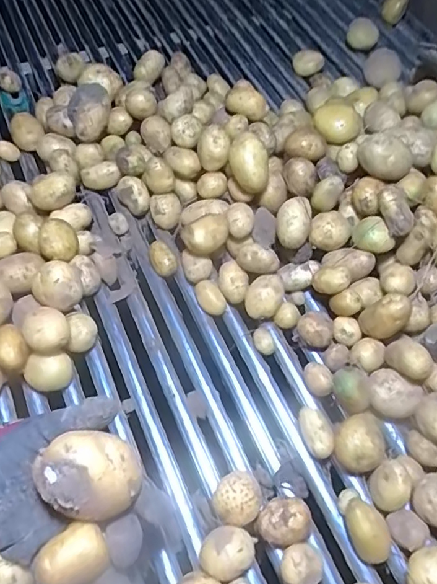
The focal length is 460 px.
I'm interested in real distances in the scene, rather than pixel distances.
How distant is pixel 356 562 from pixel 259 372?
0.19m

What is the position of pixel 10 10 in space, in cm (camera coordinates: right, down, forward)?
(-39.8, -53.7, 87.8)

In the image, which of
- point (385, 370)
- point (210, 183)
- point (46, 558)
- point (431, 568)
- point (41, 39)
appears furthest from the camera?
point (41, 39)

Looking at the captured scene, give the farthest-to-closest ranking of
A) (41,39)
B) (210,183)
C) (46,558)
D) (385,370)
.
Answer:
1. (41,39)
2. (210,183)
3. (385,370)
4. (46,558)

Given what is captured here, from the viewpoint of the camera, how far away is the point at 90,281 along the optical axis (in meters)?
0.49

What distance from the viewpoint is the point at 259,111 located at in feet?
1.76

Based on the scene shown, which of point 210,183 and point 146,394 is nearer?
point 146,394

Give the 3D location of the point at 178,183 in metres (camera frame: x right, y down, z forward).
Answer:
(-0.048, -0.130, 0.555)

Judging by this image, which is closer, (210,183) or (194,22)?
(210,183)

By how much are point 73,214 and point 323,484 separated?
0.39m

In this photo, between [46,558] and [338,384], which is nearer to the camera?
[46,558]

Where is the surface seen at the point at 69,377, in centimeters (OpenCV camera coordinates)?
(-14.7, 8.5, 45.4)

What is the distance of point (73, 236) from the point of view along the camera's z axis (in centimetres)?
49.4

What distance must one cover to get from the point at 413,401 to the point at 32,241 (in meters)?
0.42

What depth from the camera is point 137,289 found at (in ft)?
1.70

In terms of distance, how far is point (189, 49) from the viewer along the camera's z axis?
0.76 m

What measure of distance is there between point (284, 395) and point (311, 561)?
0.15 m

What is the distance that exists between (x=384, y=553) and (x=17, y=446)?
0.31 meters

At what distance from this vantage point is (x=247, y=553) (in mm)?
370

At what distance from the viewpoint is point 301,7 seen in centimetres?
80.9

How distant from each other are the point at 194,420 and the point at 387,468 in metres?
0.18

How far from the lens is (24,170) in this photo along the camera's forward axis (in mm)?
625

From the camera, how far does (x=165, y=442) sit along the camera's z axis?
444 mm
